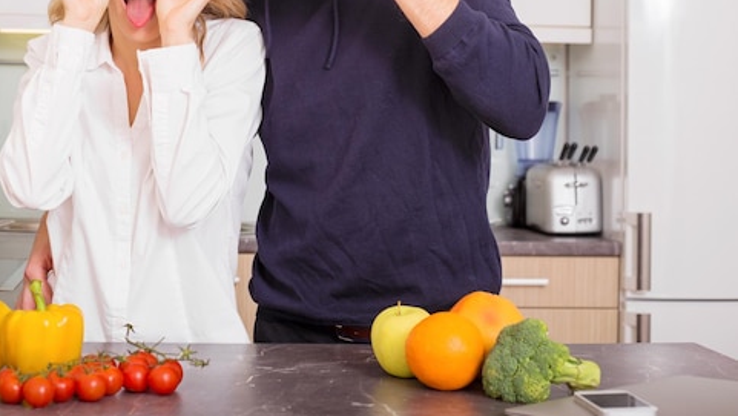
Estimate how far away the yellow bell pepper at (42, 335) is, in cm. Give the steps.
Edges: (0, 337), (83, 337)
True size: about 9.5 cm
Apparent size = 83 - 0 = 83 px
Focal length: about 1100 px
Distance = focal length * true size / apparent size = 1100 * 9.5 / 83 = 125.9 cm
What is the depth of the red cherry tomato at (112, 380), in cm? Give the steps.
Edges: (107, 366), (116, 393)
True size: about 3.2 cm
Apparent size = sqrt((116 - 107)^2 + (393 - 366)^2) = 28 px
Distance = focal length * true size / apparent size = 1100 * 3.2 / 28 = 125.7 cm
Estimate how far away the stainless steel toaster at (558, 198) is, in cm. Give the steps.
Edges: (525, 198), (601, 198)
True size: about 24.6 cm
Apparent size = 601 - 525 = 76 px
Distance = focal length * true size / apparent size = 1100 * 24.6 / 76 = 356.1 cm
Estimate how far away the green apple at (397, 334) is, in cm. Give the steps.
Edges: (409, 305), (390, 375)
True size: about 8.6 cm
Apparent size = sqrt((409 - 390)^2 + (375 - 305)^2) = 73 px
Distance = focal length * true size / apparent size = 1100 * 8.6 / 73 = 129.6 cm
